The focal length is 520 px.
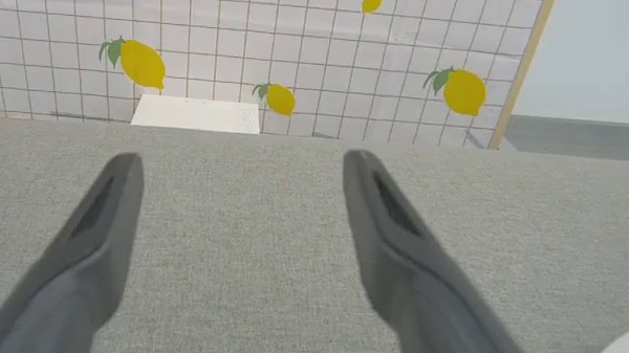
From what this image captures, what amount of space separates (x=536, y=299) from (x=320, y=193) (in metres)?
0.139

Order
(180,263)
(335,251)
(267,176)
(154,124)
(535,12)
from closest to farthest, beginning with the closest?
1. (180,263)
2. (335,251)
3. (267,176)
4. (154,124)
5. (535,12)

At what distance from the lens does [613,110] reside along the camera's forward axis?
124.7 centimetres

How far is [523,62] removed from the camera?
0.944m

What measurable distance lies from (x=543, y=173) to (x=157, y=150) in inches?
12.02

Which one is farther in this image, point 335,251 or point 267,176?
point 267,176

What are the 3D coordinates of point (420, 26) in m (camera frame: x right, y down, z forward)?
(0.175, -0.253, 0.886)

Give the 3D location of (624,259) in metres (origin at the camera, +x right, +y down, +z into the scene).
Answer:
(0.189, 0.050, 0.357)

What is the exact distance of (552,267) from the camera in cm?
33.6

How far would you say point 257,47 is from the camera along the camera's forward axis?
2.845ft

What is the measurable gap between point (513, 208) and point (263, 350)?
0.218 metres

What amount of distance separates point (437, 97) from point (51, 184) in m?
0.764

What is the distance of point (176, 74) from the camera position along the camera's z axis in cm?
87.6

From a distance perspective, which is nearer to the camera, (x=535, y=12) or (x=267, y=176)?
(x=267, y=176)

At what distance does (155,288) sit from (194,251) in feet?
0.113

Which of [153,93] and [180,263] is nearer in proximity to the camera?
[180,263]

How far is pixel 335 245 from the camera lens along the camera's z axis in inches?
12.56

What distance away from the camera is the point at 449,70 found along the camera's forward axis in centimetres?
93.8

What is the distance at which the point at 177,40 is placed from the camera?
2.758ft

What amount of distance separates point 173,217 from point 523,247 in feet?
0.714

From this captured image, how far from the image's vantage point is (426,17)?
2.876 feet

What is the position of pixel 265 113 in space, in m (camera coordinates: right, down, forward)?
(-0.091, -0.117, 0.943)

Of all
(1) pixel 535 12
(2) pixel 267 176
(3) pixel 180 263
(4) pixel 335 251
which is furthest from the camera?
(1) pixel 535 12
